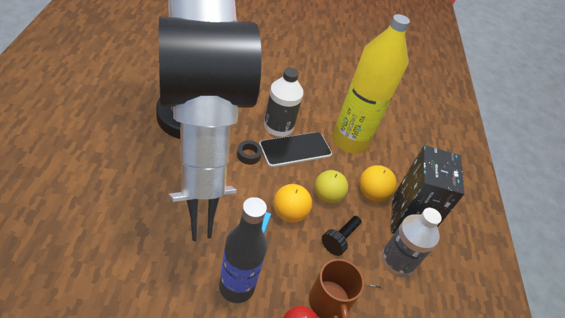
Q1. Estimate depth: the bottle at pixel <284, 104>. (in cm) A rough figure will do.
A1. ~92cm

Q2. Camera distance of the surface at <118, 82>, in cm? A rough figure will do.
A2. ~101cm

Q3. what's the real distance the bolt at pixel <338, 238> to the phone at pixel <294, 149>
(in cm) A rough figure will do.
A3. ~25cm

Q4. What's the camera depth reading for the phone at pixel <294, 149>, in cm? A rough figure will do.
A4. ~96cm

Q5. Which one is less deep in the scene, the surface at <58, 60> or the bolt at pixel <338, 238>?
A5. the bolt at pixel <338, 238>

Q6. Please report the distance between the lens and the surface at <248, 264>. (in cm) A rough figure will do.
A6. ~63cm

